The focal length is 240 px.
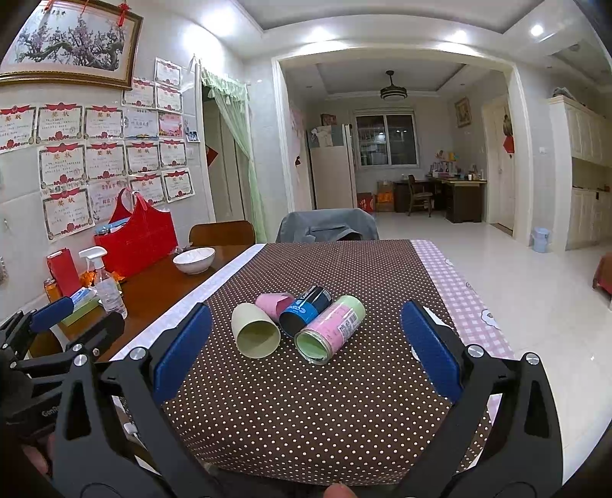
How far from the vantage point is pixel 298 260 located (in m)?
0.803

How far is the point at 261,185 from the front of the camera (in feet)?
8.517

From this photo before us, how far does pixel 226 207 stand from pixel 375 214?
10.087 feet

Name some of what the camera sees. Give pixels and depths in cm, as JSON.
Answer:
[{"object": "pink-and-green cup", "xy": [331, 331], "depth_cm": 34.5}, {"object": "brown polka-dot cloth", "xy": [306, 402], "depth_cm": 27.5}]

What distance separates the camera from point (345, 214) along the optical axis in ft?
3.897

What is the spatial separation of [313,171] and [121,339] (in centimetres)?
394.6

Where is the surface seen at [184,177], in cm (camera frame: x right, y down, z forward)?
(-84.8, -41.3, 144.5)

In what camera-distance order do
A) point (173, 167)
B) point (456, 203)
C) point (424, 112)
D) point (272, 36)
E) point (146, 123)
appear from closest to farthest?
point (146, 123), point (173, 167), point (272, 36), point (456, 203), point (424, 112)

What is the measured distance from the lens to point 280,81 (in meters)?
2.300

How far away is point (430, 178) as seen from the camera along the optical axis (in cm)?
438.4

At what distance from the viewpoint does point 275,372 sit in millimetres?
336

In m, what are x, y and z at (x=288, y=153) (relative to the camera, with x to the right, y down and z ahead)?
(-0.212, -0.941, 2.552)

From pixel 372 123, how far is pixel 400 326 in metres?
5.151

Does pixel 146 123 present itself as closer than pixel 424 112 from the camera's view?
Yes

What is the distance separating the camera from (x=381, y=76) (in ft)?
10.995

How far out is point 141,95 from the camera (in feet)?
3.108

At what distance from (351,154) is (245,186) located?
2.132 metres
